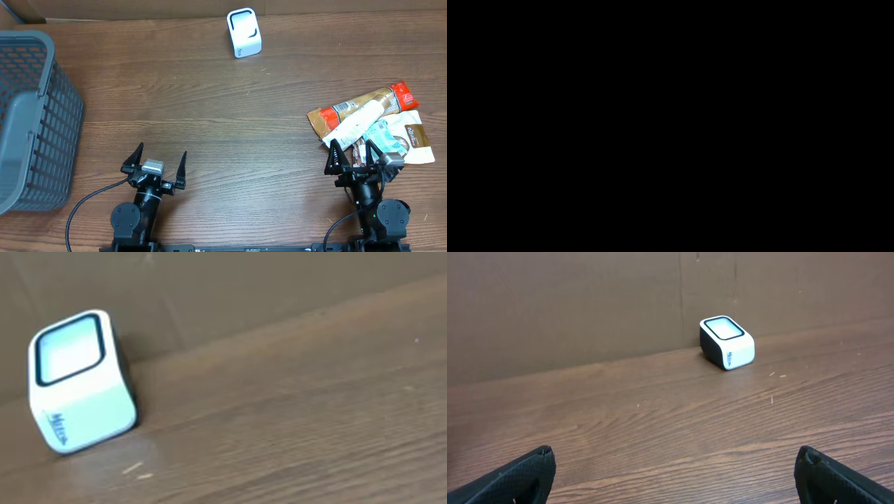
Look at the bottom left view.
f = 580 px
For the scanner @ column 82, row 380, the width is 96 mm.
